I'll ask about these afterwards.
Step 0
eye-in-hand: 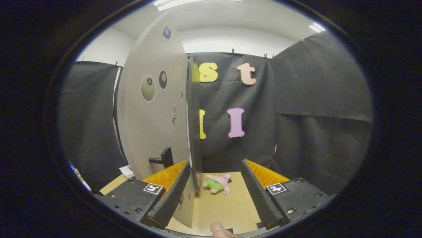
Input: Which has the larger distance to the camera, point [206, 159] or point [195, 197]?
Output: Point [206, 159] is further.
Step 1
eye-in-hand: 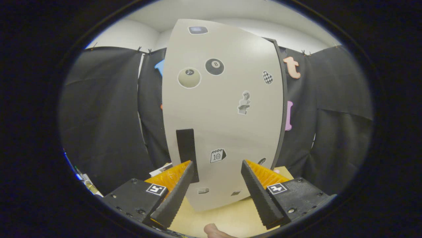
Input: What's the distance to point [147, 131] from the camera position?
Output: Somewhere near 888 millimetres.
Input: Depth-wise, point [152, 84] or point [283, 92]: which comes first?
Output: Point [283, 92] is in front.
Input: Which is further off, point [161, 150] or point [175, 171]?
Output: I think point [161, 150].
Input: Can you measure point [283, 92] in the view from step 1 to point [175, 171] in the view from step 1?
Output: Just about 401 millimetres.
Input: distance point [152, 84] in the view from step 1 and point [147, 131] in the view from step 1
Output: approx 523 millimetres
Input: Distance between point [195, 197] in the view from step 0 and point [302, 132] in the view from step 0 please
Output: Close to 968 millimetres.
